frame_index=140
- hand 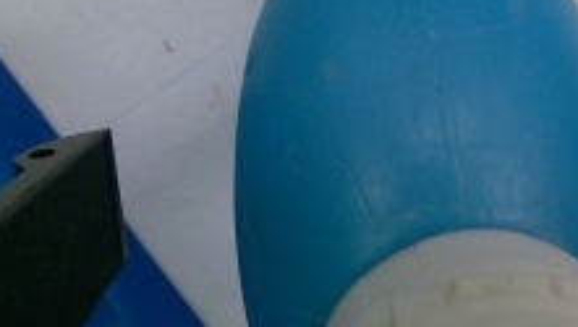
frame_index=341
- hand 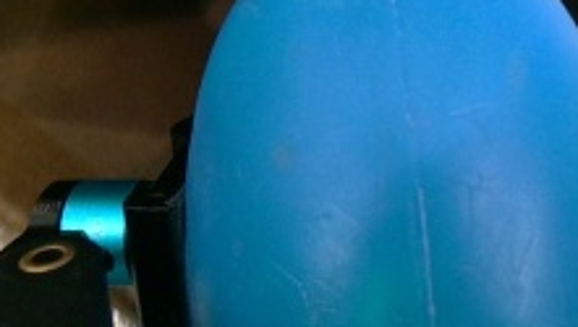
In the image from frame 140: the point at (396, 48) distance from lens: 6.4 centimeters
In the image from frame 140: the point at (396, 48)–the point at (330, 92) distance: 0.9 centimeters
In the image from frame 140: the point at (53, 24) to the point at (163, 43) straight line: 4.3 centimeters
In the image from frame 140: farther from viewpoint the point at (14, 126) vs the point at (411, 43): the point at (14, 126)
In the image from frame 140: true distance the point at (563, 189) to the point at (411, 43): 2.4 centimeters
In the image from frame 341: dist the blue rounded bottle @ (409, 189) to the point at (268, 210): 1.8 centimeters
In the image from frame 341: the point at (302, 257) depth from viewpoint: 7.0 centimeters
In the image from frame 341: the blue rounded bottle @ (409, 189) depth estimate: 6.9 centimeters
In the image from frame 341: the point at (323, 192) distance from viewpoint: 7.1 centimeters
